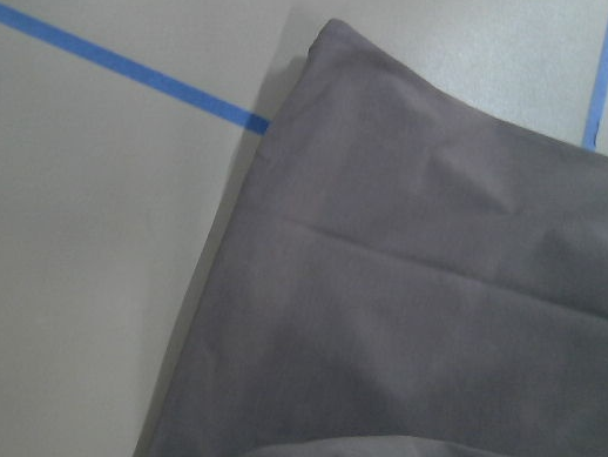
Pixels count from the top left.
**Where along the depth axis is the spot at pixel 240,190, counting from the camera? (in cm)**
Maybe 29.3 cm.

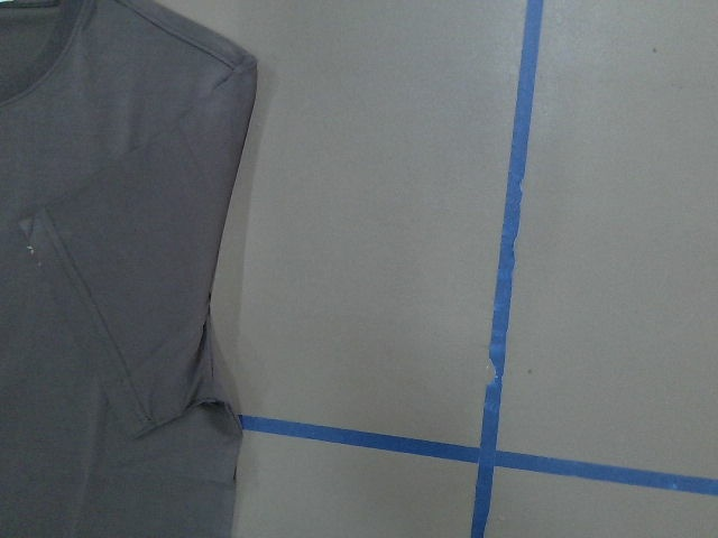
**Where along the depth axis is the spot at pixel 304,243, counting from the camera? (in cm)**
Maybe 34.5 cm.

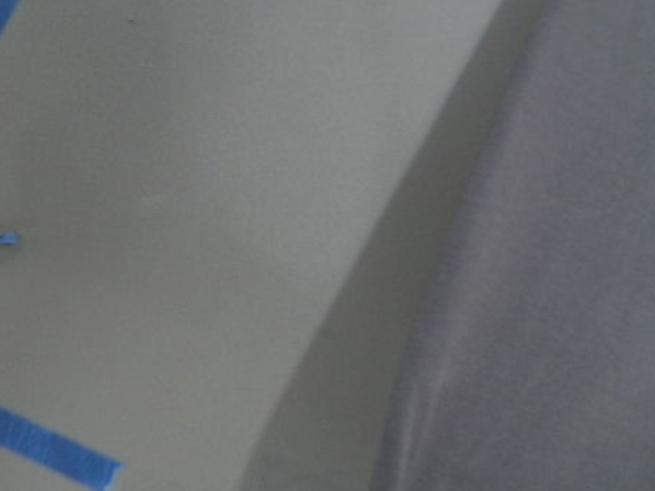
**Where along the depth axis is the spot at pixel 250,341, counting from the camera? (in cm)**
Maybe 19.6 cm.

